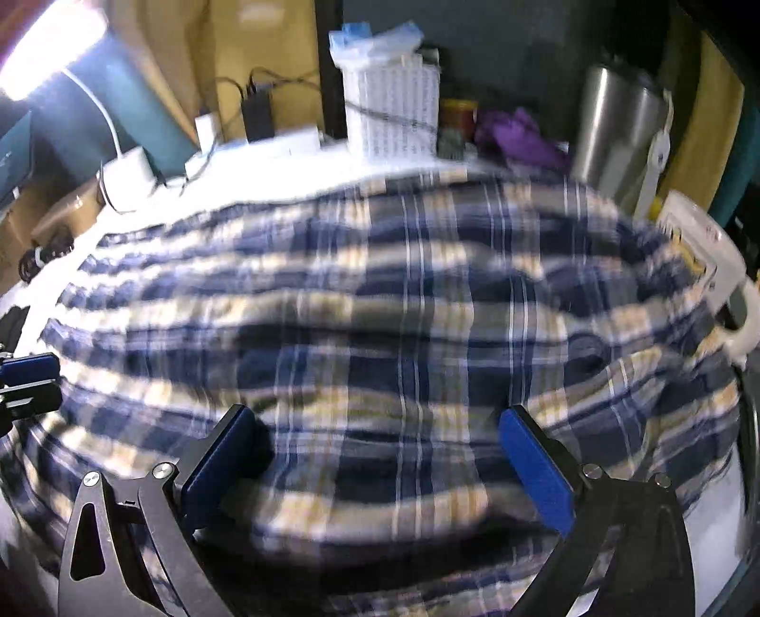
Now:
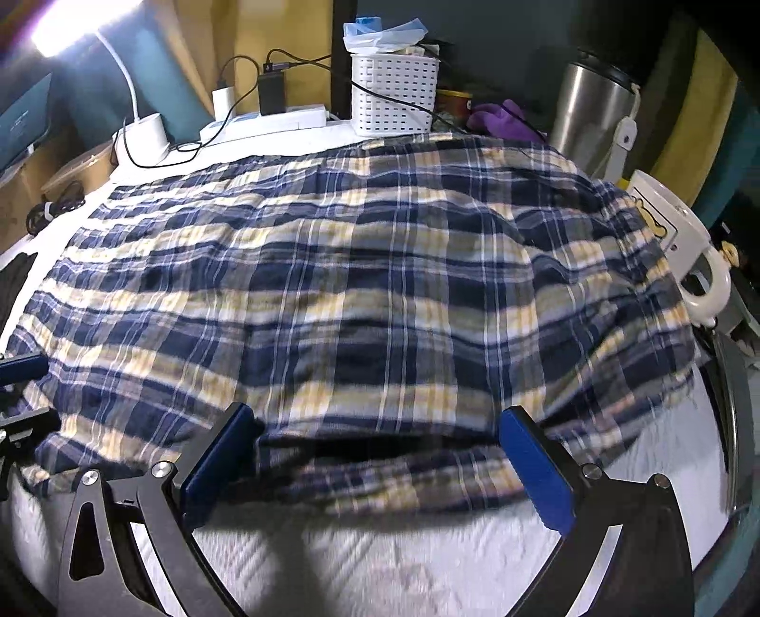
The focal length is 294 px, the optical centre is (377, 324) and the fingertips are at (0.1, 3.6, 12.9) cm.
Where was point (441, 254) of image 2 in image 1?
[463, 336]
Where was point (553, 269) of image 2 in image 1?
[593, 349]
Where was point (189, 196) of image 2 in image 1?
[171, 251]
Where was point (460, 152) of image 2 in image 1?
[477, 191]
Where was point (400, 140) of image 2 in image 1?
[404, 179]
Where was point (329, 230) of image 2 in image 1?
[322, 307]
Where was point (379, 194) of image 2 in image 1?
[383, 251]
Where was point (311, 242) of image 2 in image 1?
[301, 323]
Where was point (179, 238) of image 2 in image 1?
[152, 316]
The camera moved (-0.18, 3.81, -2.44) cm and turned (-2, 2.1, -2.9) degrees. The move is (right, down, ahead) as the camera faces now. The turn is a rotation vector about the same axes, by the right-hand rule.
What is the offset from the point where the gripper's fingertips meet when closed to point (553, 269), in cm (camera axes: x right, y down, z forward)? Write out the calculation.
Same point in image 1: (593, 349)
Lens distortion: too large to triangulate
Depth ≈ 12.5 cm
Right of the camera ≈ 8.7 cm
Down from the camera ≈ -2.7 cm
From the fingertips = (right, down, depth) − fingertips = (8.7, -2.7, 12.5) − (0.1, 3.6, 12.9) = (8.6, -6.3, -0.4) cm
Would closing now pinch that exact spot? no
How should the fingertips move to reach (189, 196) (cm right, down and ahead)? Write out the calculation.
Same point in image 1: (171, 251)
Lens distortion: too large to triangulate
Depth ≈ 19.5 cm
Right of the camera ≈ -16.0 cm
Down from the camera ≈ -10.9 cm
From the fingertips = (right, down, depth) − fingertips = (-16.0, -10.9, 19.5) − (0.1, 3.6, 12.9) = (-16.1, -14.5, 6.6) cm
Would closing now pinch that exact spot? no
